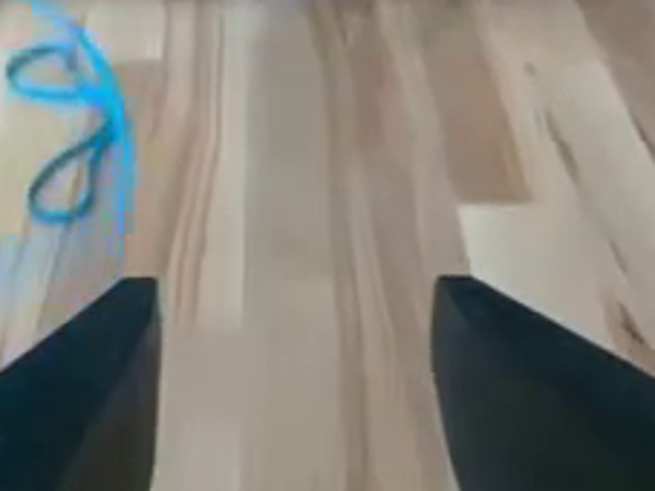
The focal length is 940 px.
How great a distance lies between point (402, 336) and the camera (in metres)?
0.347

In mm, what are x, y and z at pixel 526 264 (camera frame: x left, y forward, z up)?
(-75, 373, -6)

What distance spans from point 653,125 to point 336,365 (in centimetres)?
19.6

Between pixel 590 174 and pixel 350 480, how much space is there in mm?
180

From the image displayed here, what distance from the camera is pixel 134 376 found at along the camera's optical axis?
8.4 centimetres

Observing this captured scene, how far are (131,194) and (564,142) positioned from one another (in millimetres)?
192

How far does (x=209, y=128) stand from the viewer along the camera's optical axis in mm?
428

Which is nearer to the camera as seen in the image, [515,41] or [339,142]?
[339,142]

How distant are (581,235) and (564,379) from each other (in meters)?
0.312

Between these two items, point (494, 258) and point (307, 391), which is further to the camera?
point (494, 258)

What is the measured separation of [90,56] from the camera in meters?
0.469

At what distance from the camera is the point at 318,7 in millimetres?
501

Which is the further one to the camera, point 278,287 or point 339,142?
point 339,142

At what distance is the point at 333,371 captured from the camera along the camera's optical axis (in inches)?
13.22

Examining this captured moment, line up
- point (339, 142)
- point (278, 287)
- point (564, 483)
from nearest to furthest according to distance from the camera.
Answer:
point (564, 483) < point (278, 287) < point (339, 142)

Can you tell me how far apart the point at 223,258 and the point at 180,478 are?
97 mm

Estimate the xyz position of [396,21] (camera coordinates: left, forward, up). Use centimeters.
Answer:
(-3.5, 49.2, 11.8)

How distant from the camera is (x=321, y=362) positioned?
13.34 inches

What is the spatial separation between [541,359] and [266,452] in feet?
0.778

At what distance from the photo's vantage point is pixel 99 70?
0.458 m

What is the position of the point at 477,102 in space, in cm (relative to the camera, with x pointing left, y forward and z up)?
(-6.9, 44.4, 6.8)

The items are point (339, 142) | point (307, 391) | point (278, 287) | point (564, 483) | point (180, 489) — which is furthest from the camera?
point (339, 142)

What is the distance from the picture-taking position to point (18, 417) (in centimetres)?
6.9
